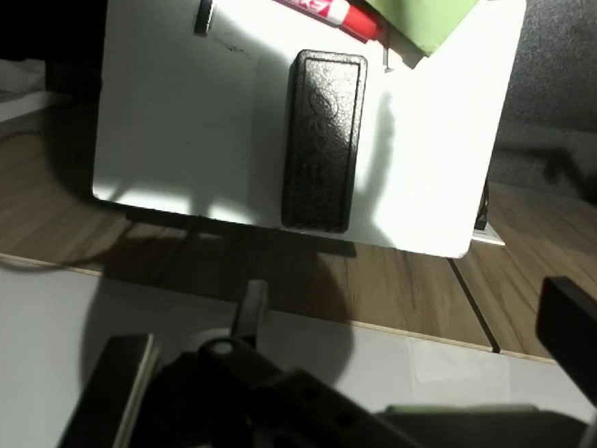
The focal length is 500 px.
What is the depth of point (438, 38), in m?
0.332
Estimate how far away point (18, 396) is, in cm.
42.1
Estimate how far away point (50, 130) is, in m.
1.072
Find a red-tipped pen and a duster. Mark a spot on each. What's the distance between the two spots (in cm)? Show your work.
Red-tipped pen: at (351, 21), depth ~ 35.0 cm
Duster: at (323, 144), depth ~ 38.0 cm
Difference in the image plane ~ 8.2 cm
Depth difference = 38.0 - 35.0 = 3.0 cm
Total distance = sqrt(difference in the image plane**2 + depth difference**2) = sqrt(8.2**2 + 3.0**2) = 8.7 cm
